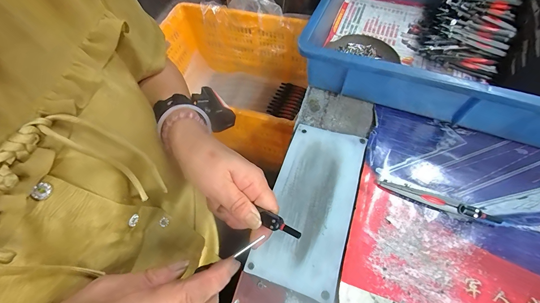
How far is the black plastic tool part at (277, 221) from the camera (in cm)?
24.8
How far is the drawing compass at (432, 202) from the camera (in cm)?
30.0
